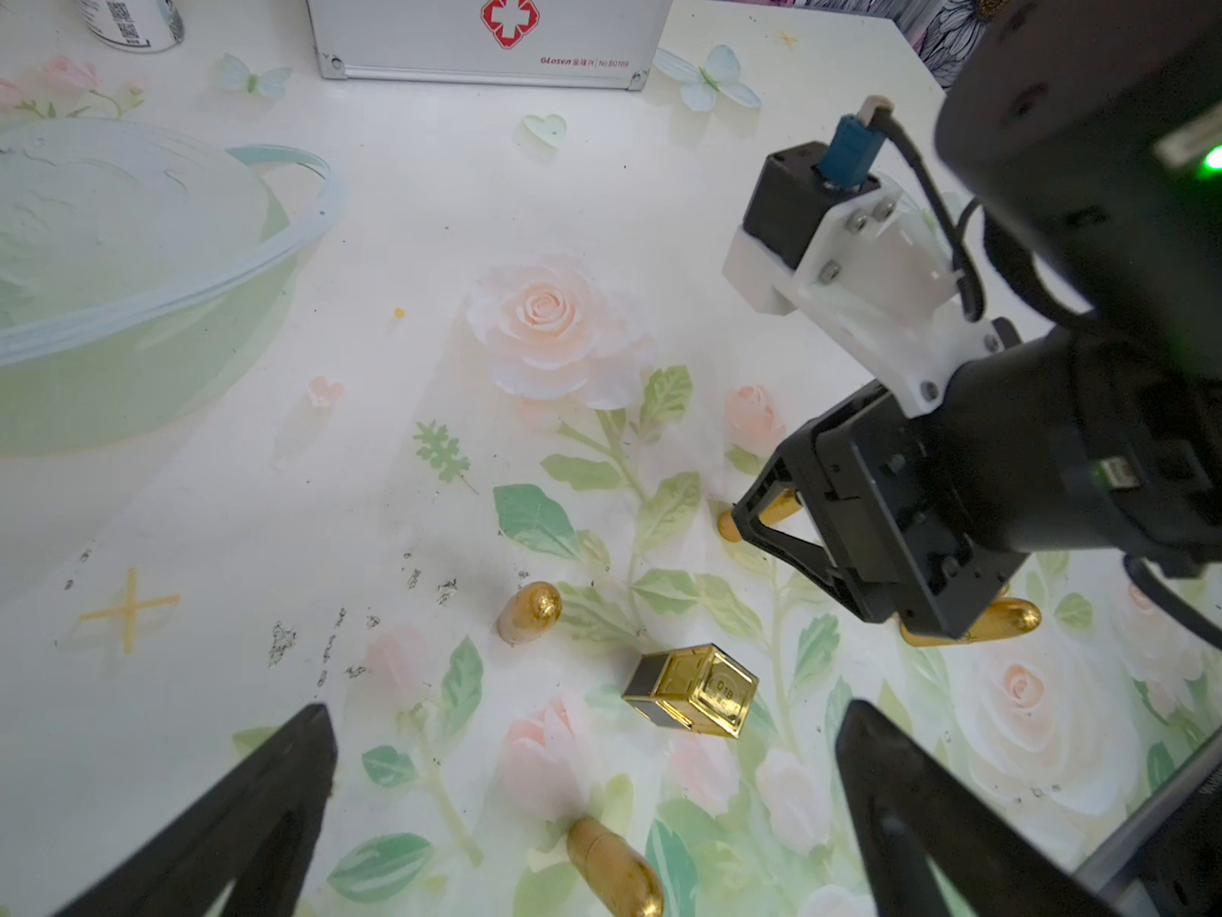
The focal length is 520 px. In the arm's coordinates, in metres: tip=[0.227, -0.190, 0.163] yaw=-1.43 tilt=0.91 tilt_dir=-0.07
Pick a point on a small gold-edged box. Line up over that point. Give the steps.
Small gold-edged box: pixel (693, 689)
Going straight down, the gripper lands at: (504, 706)
Gap right in the image ≈ 0.062 m
Gap up in the image ≈ 0.006 m
Image right, in the arm's axes = (cos(yaw), sin(yaw)) = (cos(-1.43), sin(-1.43)) = (0.140, -0.990)
Image up, in the arm's axes = (-sin(yaw), cos(yaw)) = (0.990, 0.140)
Move = gap right × image right + gap up × image up = 0.062 × (0.140, -0.990) + 0.006 × (0.990, 0.140) = (0.015, -0.061) m
New position = tip + move = (0.227, -0.190) + (0.015, -0.061) = (0.242, -0.251) m
Distance to move = √(0.015² + (-0.061)²) = 0.063 m
Already lined up (within 0.02 m)? 0.063 ≥ 0.02, so no
